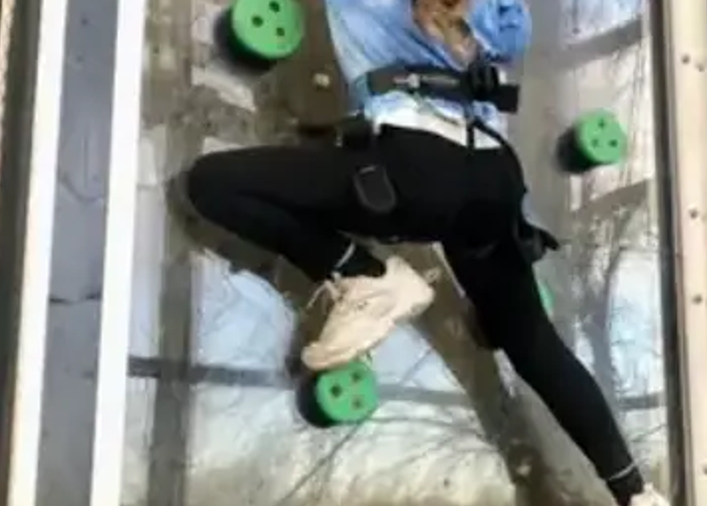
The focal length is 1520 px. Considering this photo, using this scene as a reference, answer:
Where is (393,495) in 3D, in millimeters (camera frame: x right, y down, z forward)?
(35, 213, 1335)

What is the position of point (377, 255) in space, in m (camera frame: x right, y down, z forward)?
(0.02, 0.00, 1.32)

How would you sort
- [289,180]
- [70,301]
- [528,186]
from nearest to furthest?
[70,301] → [289,180] → [528,186]

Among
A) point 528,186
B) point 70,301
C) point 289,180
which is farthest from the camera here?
point 528,186

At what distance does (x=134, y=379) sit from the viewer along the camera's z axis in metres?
1.14

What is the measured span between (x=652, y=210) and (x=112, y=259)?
64 cm

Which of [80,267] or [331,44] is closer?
[80,267]

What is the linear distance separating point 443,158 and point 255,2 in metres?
0.20

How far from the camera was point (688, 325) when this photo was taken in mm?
1424

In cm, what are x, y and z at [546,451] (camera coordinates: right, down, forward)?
(19, 19, 145)

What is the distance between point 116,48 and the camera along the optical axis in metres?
1.05

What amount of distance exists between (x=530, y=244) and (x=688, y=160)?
202mm

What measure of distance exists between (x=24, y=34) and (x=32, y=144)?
0.09 meters

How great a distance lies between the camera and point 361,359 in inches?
51.0

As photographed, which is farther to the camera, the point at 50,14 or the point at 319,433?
the point at 319,433

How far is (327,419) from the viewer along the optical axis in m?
1.29

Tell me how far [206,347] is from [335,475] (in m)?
0.17

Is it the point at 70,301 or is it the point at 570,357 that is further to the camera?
the point at 570,357

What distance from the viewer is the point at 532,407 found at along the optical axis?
1455 millimetres

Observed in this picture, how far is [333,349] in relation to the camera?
125 centimetres

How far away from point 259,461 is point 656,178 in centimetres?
50

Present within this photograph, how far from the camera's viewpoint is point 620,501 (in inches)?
53.3

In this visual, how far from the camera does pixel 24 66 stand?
1.03 metres
